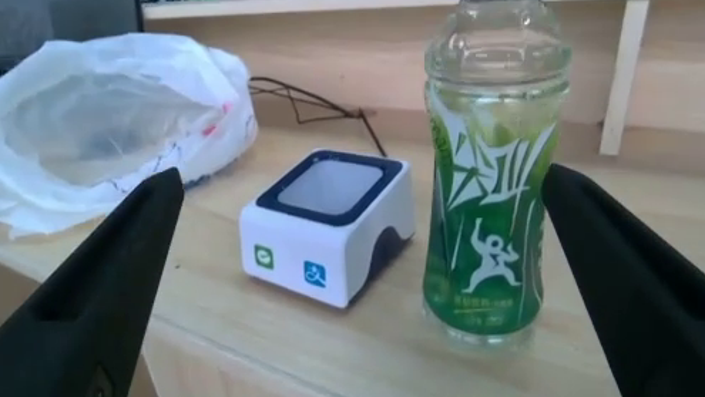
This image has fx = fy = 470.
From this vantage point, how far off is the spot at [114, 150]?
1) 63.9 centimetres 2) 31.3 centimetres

1

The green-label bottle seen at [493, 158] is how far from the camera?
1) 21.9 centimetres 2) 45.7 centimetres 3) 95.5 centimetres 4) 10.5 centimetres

1

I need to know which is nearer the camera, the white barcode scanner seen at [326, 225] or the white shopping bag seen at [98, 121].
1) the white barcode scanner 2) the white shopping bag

1

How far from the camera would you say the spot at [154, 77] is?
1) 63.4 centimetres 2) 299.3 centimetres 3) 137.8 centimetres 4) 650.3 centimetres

1

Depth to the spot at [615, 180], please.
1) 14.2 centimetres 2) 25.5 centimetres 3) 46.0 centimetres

3

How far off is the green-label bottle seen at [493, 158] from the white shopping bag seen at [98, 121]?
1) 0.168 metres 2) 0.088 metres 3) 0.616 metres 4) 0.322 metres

3

